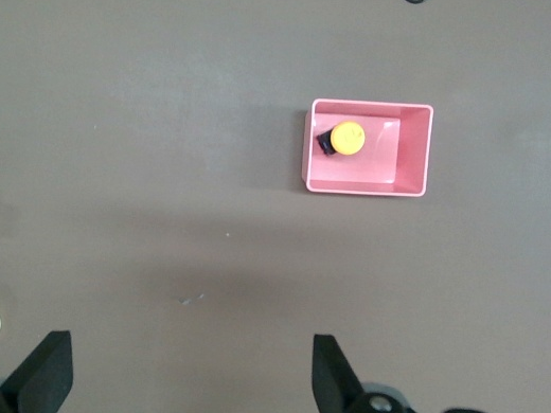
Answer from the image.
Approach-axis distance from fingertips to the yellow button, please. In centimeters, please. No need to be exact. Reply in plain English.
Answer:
Along the tool axis, the yellow button sits beyond the tool tip by 32 centimeters.
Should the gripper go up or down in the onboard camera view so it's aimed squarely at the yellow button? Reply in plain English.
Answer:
To face the yellow button head-on, the arm should shift in its camera frame up.
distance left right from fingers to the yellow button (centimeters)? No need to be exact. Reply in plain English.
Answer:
The side offset from the fingertips to the yellow button works out to 16 centimeters right.
